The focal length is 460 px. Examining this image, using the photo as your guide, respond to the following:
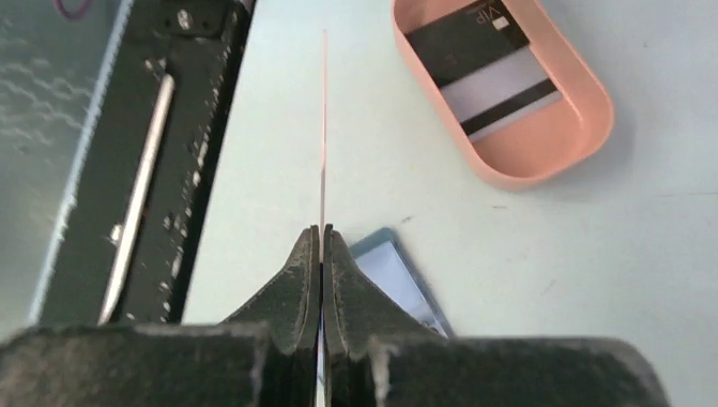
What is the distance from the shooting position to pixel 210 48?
421 mm

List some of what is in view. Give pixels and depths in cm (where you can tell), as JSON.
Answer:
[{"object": "tray", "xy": [513, 172]}, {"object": "black card", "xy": [483, 63], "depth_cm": 38.1}]

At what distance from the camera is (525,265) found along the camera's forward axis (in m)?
0.351

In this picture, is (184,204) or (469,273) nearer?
(469,273)

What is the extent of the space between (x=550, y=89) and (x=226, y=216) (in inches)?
11.19

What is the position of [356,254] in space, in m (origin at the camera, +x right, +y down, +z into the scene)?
(-0.002, 0.039, 0.358)

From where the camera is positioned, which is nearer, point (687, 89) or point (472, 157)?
point (472, 157)

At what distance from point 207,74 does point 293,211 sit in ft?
0.516

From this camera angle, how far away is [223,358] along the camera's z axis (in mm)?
32

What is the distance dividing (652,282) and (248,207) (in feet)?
1.009

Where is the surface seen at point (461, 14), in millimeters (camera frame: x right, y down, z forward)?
(87, -160, 390)

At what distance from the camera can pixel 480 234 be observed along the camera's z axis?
35.9cm

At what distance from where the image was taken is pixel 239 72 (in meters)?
0.424

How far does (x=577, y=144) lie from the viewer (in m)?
0.360

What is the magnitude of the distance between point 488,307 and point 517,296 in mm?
23

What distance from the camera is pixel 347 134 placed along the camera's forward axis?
1.277 feet

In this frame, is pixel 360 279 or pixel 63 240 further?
pixel 63 240

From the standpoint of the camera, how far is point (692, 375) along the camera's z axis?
0.325m
